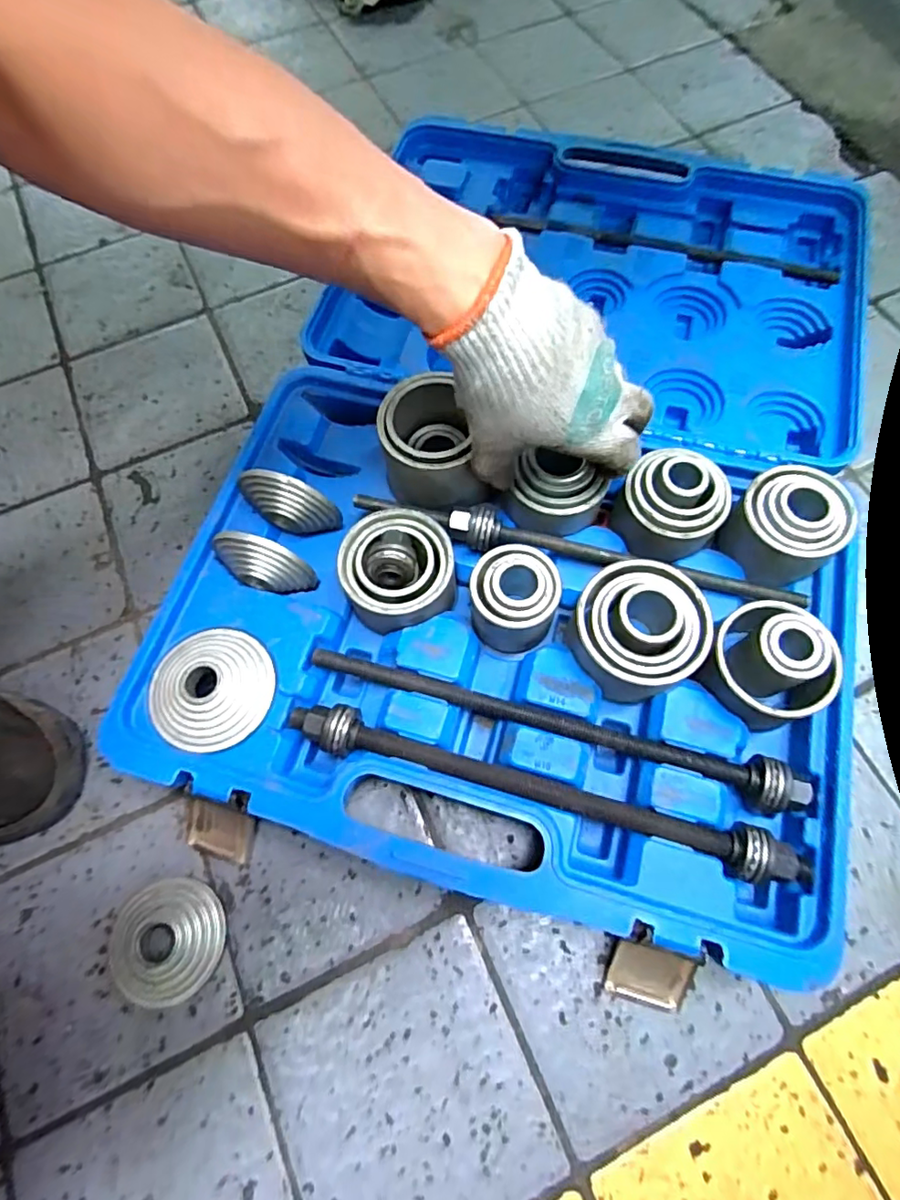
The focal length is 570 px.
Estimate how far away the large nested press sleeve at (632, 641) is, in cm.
38.9
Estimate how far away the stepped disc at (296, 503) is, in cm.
44.0
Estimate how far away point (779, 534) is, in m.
0.39
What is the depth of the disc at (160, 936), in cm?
37.7
